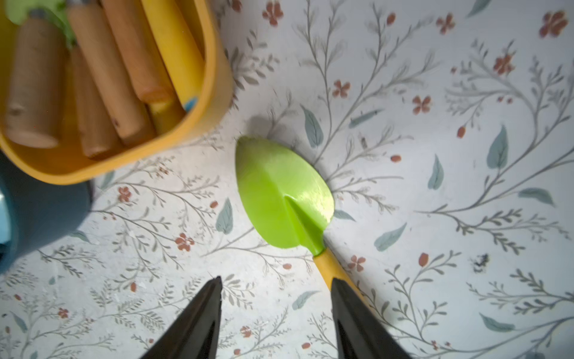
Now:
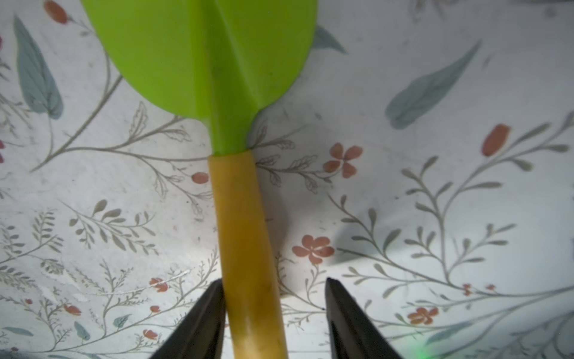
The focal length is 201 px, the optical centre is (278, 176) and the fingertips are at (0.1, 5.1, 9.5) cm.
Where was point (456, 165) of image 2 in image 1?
[409, 269]
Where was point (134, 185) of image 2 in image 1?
[252, 267]
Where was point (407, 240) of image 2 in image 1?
[394, 308]
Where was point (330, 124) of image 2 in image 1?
[350, 247]
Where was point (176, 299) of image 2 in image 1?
[254, 343]
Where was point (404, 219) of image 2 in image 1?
[390, 295]
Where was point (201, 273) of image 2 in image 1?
[275, 324]
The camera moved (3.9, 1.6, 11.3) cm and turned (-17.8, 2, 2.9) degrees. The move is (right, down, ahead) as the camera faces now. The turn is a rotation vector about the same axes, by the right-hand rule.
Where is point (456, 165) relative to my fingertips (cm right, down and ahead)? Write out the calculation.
Match in image 1: (409, 269)
Lens distortion: small
Corrected for the turn = (409, 269) rotated by (17.8, -2, -2.9) degrees = (392, 194)
Parallax in x = 392 - 456 = -64 px
Pixels from centre = 392 - 278 = 114 px
Depth = (focal length * move right - pixels from centre * move ahead) / parallax = (201 * 3.9 - 114 * 11.3) / (-64) = (783.9 - 1288.2) / (-64) = -504.3 / (-64) = 7.9 cm
Right of the camera = (x - centre x) * depth / focal length = (456 - 278) * 7.9 / 201 = 7.0 cm
Down from the camera = (y - centre y) * depth / focal length = (165 - 176) * 7.9 / 201 = -0.4 cm
Offset = (right, down, depth) - fingertips = (7.0, -0.4, 7.9) - (0.1, 5.1, 9.5) = (6.9, -5.5, -1.6) cm
Between the fingers? no
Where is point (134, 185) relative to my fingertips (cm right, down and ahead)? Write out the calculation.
Match in image 1: (252, 267)
Lens distortion: small
Corrected for the turn = (252, 267) rotated by (17.8, -2, -2.9) degrees = (250, 201)
Parallax in x = 250 - 134 = 116 px
Pixels from centre = 250 - 278 = -28 px
Depth = (focal length * move right - pixels from centre * move ahead) / parallax = (201 * 3.9 - (-28) * 11.3) / 116 = (783.9 - (-316.4)) / 116 = 1100.3 / 116 = 9.5 cm
Right of the camera = (x - centre x) * depth / focal length = (134 - 278) * 9.5 / 201 = -6.8 cm
Down from the camera = (y - centre y) * depth / focal length = (185 - 176) * 9.5 / 201 = 0.4 cm
Offset = (right, down, depth) - fingertips = (-6.8, 0.4, 9.5) - (0.1, 5.1, 9.5) = (-6.9, -4.7, 0.0) cm
Between the fingers? no
